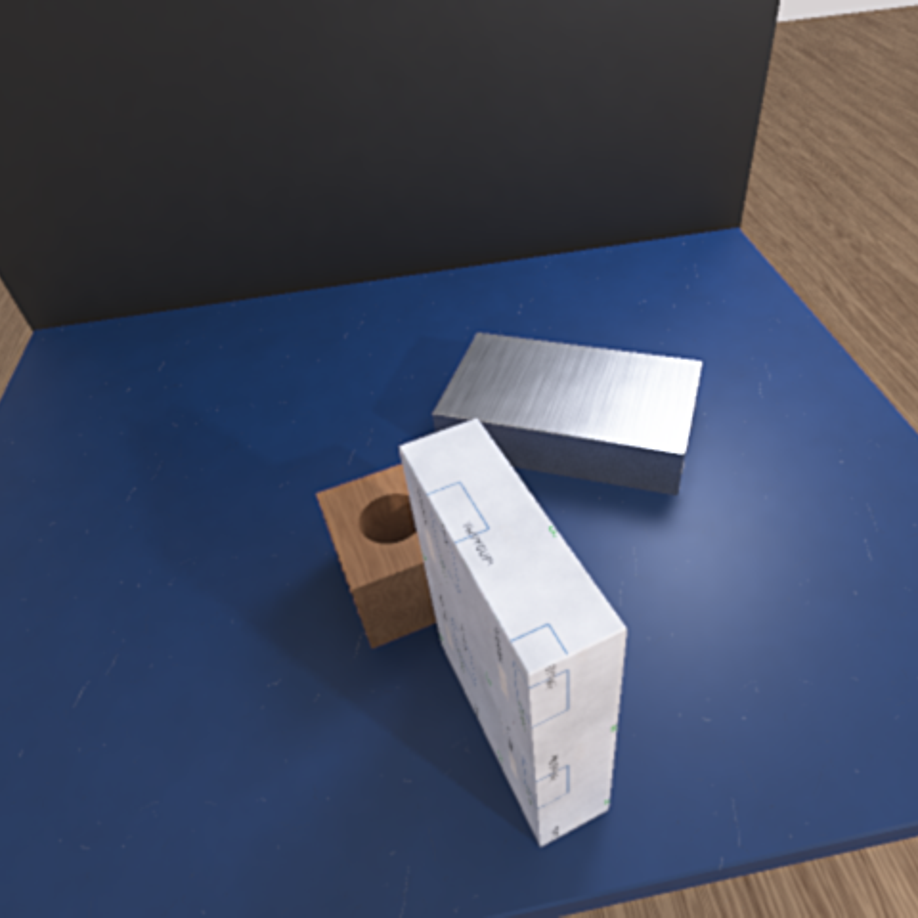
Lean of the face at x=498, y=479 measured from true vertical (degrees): 90
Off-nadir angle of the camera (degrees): 46
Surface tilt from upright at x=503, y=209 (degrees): 0
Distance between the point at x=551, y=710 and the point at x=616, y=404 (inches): 15.2
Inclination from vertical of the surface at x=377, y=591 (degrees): 1
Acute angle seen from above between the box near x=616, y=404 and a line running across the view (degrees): 20
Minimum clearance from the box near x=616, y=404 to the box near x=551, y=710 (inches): 6.6
